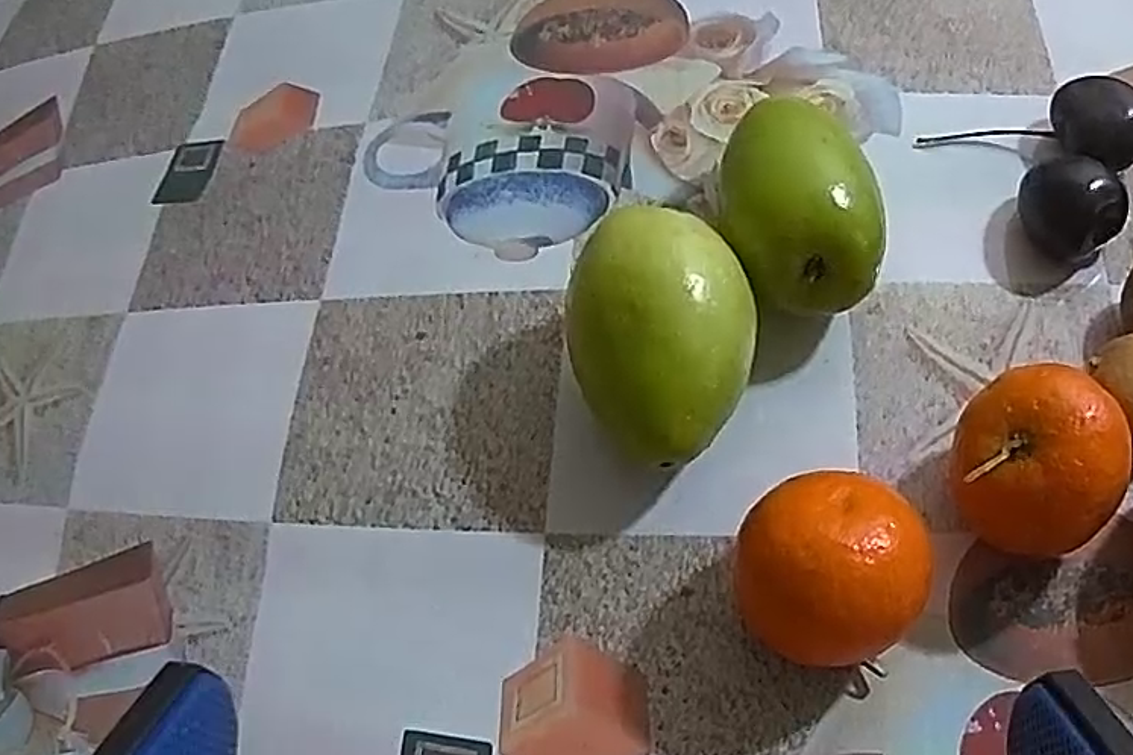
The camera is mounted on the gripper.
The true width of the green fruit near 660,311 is 3.8 cm.
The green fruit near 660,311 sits 17.8 cm from the camera.
